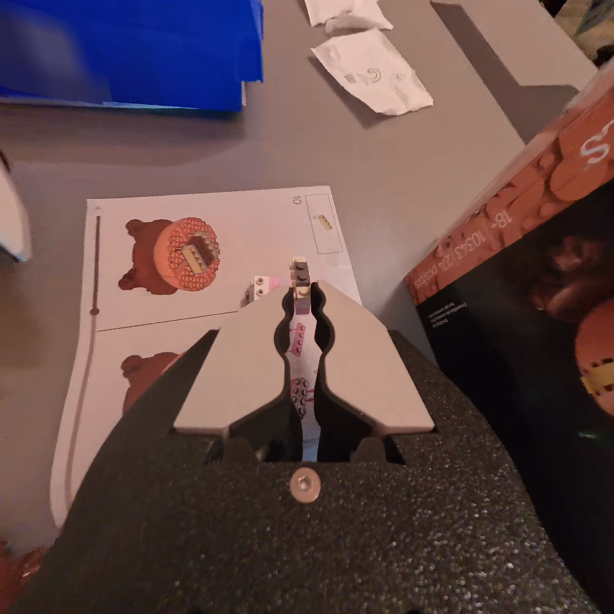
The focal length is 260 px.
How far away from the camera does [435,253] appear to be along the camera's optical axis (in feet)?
0.52

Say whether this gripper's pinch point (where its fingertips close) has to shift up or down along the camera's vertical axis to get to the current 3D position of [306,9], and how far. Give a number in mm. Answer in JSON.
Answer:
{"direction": "up", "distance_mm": 337}

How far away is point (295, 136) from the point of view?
0.753 ft

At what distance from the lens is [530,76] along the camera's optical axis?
0.32 meters

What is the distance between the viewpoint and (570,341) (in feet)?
0.32

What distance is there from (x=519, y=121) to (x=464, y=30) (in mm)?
165

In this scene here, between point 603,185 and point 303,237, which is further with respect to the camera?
point 303,237

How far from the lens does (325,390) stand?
7.2 cm

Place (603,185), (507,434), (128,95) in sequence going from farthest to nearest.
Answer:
(128,95)
(507,434)
(603,185)

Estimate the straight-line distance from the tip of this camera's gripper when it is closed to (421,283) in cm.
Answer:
8.7

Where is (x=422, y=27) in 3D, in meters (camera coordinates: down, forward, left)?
(-0.347, 0.321, -0.144)

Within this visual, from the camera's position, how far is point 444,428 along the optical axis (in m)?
0.06

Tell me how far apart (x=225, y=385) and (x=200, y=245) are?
0.449 ft

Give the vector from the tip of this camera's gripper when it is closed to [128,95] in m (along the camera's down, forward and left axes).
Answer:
(-0.155, 0.058, 0.138)

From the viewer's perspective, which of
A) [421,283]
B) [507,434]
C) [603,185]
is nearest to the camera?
[603,185]

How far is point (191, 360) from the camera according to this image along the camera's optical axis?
0.267ft

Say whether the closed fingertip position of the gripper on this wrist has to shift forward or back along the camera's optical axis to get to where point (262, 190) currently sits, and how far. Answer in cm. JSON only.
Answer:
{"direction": "forward", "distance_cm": 6.2}

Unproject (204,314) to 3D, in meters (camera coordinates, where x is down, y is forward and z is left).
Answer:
(0.005, 0.165, 0.066)

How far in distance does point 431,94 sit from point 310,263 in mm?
252

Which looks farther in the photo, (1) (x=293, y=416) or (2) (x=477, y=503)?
(1) (x=293, y=416)

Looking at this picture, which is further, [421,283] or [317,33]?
[317,33]

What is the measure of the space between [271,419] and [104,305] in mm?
149

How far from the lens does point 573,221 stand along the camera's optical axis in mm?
91

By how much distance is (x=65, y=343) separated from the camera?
14.9 cm

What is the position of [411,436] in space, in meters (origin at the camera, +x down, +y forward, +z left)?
(0.031, 0.062, -0.025)

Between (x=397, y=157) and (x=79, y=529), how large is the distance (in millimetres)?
289

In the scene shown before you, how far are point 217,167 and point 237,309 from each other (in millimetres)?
122
